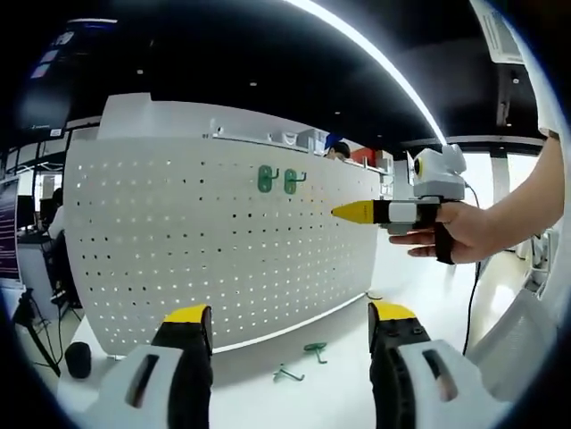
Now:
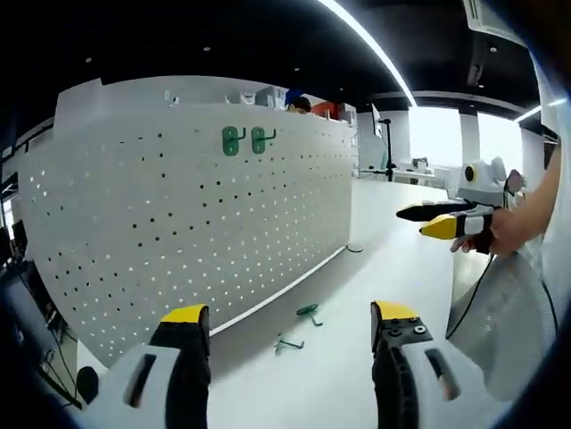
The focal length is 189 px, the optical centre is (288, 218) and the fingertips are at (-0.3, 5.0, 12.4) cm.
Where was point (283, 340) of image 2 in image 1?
[285, 370]
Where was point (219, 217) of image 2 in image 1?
[246, 246]
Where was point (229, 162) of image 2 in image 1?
[262, 197]
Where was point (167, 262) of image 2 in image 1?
[190, 275]
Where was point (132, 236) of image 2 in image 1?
[163, 244]
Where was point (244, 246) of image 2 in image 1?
[265, 276]
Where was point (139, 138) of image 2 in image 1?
[183, 162]
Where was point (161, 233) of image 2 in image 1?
[191, 249]
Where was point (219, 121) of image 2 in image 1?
[257, 159]
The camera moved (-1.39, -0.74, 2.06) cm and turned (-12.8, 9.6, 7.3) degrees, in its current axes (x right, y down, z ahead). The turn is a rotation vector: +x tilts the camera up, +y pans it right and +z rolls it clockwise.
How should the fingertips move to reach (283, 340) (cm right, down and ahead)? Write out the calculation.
Same point in image 1: (285, 370)
Lens distortion: too large to triangulate
Depth by eye ≈ 27.4 cm
Right of the camera ≈ -0.7 cm
Down from the camera ≈ 20.8 cm
Offset = (right, down, depth) - fingertips = (-0.7, 20.8, 27.4) - (-0.3, 5.0, 12.4) = (-0.4, 15.8, 15.0) cm
Between the fingers? no
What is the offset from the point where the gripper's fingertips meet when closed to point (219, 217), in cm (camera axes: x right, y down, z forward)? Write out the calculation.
Same point in image 1: (246, 246)
Lens distortion: small
Without the rotation = (246, 246) rotated by (12.8, -9.6, -7.3) degrees = (213, 211)
Disparity in x = 213 - 219 = -6 px, too small to triangulate
Depth by eye ≈ 26.4 cm
Right of the camera ≈ -10.0 cm
Down from the camera ≈ -0.1 cm
Offset = (right, down, depth) - fingertips = (-10.0, -0.1, 26.4) - (-0.3, 5.0, 12.4) = (-9.7, -5.1, 14.0) cm
Between the fingers? no
